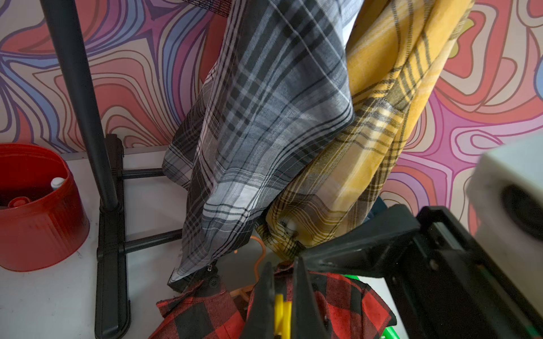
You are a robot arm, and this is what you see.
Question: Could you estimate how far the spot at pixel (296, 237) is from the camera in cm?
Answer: 43.7

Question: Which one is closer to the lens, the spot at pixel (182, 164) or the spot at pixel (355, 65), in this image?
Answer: spot at pixel (355, 65)

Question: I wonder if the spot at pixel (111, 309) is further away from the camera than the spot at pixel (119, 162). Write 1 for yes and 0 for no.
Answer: 0

